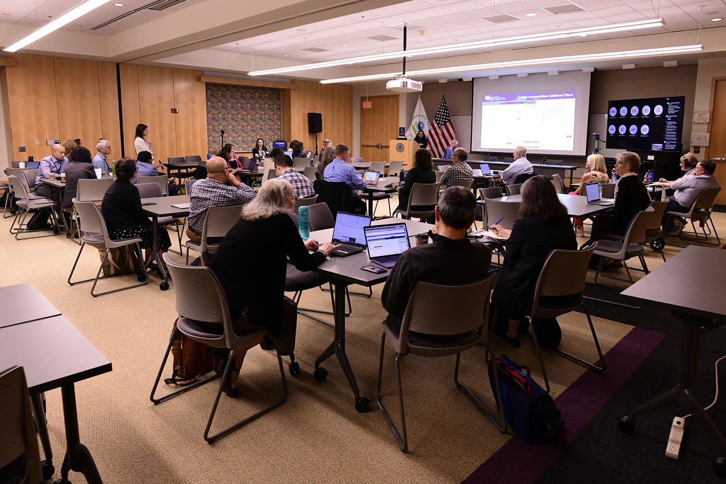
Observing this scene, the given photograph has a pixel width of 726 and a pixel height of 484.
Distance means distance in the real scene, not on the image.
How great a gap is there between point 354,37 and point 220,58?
3997 mm

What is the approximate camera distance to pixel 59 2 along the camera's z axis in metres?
7.76

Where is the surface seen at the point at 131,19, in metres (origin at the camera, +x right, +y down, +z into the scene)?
(-4.20, -4.03, 8.90)

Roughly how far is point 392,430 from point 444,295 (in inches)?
31.0

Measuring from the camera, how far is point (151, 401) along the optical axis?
2.82 meters

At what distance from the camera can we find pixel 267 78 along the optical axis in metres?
13.8

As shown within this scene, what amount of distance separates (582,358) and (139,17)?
353 inches

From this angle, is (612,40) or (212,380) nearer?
(212,380)

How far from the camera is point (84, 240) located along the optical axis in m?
4.72

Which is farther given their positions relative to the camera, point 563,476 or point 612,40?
point 612,40

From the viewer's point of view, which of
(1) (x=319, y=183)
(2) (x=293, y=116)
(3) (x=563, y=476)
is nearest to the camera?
(3) (x=563, y=476)

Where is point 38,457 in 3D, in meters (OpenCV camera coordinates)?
(-0.98, 0.65, 1.48)

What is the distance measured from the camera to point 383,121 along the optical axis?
1581cm

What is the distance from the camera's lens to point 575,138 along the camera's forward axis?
11.6 meters

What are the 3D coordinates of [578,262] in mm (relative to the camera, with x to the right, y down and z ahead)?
(1299, 124, 2959)

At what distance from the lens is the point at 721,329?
12.8ft

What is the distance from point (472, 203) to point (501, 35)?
27.5 ft

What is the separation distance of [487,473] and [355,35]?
9.01 metres

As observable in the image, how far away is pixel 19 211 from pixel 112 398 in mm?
7192

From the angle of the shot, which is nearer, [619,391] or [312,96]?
[619,391]

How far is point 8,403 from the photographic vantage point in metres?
1.32

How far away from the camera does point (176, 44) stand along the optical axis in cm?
877

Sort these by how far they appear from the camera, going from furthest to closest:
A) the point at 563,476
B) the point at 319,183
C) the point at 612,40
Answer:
the point at 612,40
the point at 319,183
the point at 563,476
